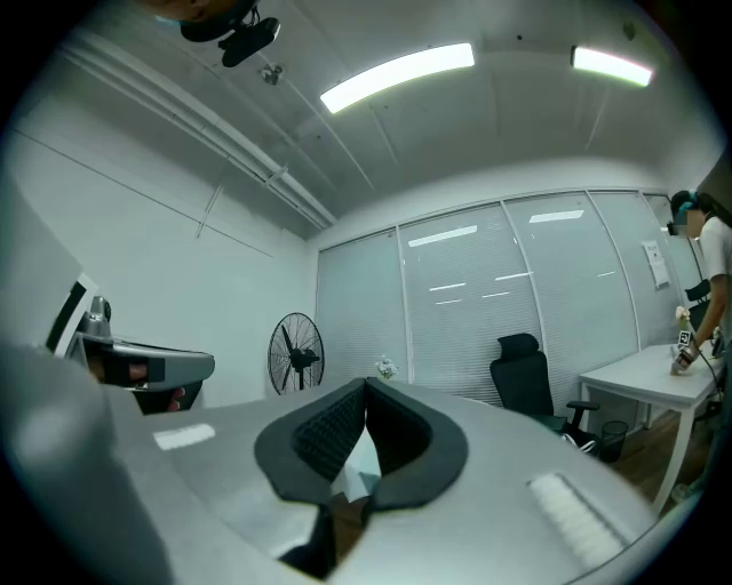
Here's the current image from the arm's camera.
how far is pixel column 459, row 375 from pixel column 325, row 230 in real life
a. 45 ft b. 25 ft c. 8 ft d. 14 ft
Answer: c
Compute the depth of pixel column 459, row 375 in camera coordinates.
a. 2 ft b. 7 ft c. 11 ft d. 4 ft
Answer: d
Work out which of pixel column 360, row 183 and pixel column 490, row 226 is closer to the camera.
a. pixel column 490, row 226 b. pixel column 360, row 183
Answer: a
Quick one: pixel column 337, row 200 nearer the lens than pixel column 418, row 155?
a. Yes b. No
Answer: b
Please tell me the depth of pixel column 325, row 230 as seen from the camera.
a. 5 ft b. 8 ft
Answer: b
